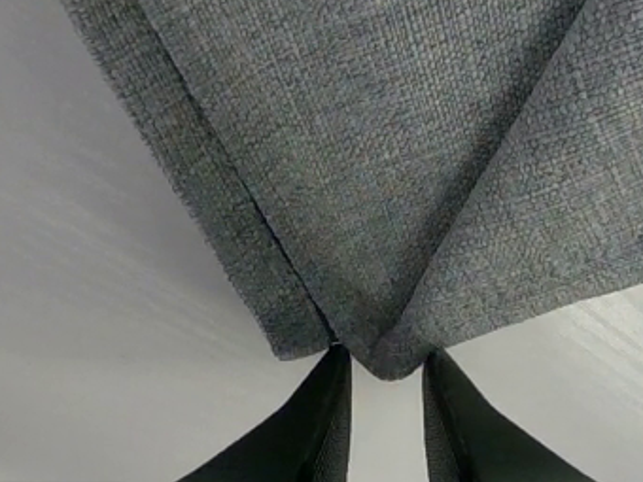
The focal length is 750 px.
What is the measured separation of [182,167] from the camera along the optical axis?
4.56 inches

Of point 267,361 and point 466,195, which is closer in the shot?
point 466,195

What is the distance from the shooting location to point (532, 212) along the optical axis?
0.385 ft

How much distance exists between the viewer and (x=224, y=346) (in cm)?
15.3

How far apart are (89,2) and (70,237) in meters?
0.05

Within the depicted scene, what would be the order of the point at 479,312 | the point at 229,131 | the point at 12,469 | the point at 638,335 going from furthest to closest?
the point at 12,469 > the point at 638,335 > the point at 479,312 > the point at 229,131

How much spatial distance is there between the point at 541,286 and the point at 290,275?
4.4 centimetres

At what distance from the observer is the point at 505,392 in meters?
0.17

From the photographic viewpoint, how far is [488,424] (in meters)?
0.10

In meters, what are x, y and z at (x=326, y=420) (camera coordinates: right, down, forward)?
(0.001, 0.025, 0.103)

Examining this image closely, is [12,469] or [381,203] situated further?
[12,469]

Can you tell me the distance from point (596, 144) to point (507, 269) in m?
0.03

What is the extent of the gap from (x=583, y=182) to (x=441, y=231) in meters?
0.03

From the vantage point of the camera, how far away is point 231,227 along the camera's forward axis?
0.405 ft

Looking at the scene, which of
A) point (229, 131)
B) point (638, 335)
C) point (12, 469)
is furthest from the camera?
point (12, 469)

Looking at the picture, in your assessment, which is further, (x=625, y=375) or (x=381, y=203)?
(x=625, y=375)

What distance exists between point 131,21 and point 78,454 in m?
0.11

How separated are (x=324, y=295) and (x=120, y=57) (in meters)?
0.05

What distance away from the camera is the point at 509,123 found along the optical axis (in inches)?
4.49

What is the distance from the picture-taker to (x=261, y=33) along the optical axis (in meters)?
0.10

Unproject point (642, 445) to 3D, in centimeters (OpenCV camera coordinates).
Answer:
(8.2, 5.3, 18.1)

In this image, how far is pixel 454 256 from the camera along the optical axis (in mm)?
125

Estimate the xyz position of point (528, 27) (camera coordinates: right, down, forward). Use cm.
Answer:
(2.9, -3.0, 10.4)
